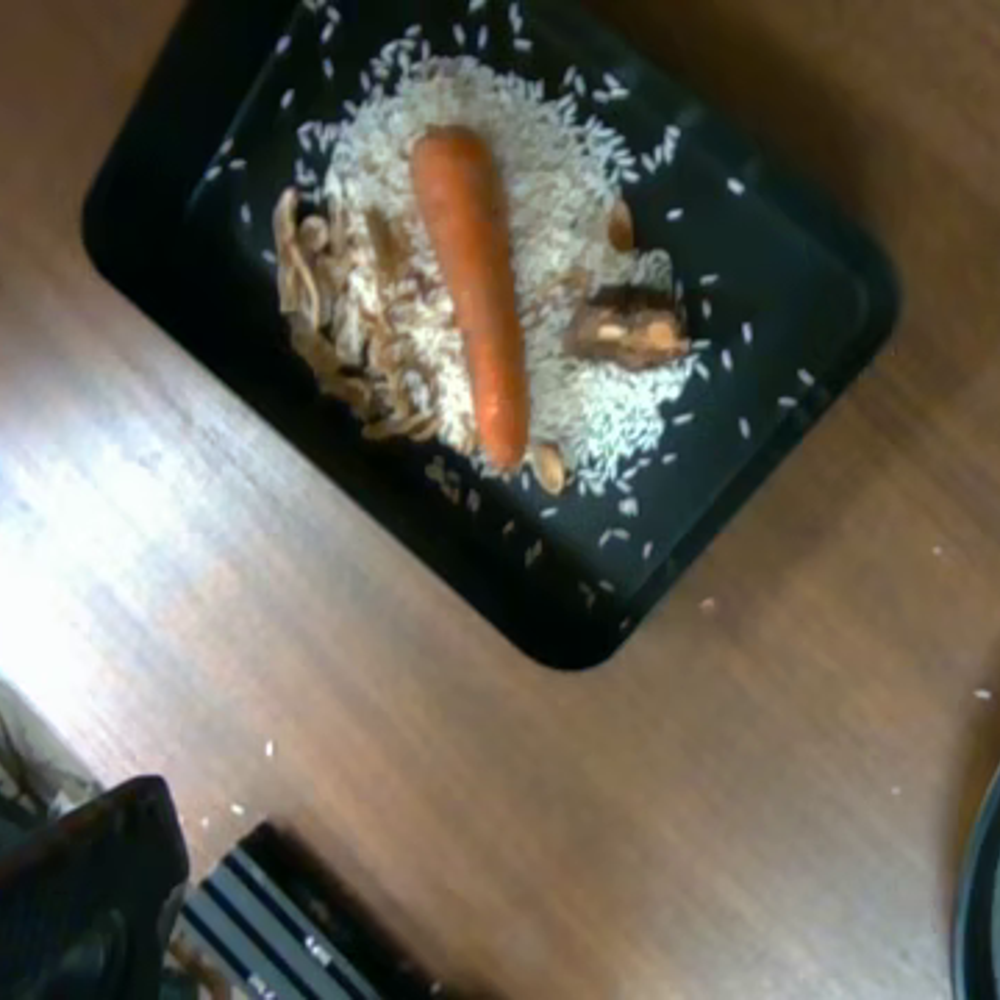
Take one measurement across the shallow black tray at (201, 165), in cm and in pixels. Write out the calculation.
True size ~ 19.5 cm
Edges: (297, 448), (638, 60)
Size in the image = sqrt((638 - 297)**2 + (448 - 60)**2) = 517 px
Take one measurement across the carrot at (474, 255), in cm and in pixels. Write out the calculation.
True size ~ 11.9 cm
Edges: (443, 129), (524, 452)
Size in the image = sqrt((524 - 443)**2 + (452 - 129)**2) = 333 px
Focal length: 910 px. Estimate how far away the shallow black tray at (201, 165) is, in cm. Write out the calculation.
Distance = focal length * true size / size in the image = 910 * 19.5 / 517 = 34.3 cm
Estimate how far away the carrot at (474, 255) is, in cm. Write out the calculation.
Distance = focal length * true size / size in the image = 910 * 11.9 / 333 = 32.5 cm
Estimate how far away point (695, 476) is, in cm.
34.5
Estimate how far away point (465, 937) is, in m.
0.41
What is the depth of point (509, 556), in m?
0.37
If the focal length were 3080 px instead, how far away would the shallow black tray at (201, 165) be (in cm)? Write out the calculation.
Distance = focal length * true size / size in the image = 3080 * 19.5 / 517 = 116.2 cm
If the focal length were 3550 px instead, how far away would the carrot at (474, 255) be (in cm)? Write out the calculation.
Distance = focal length * true size / size in the image = 3550 * 11.9 / 333 = 126.9 cm
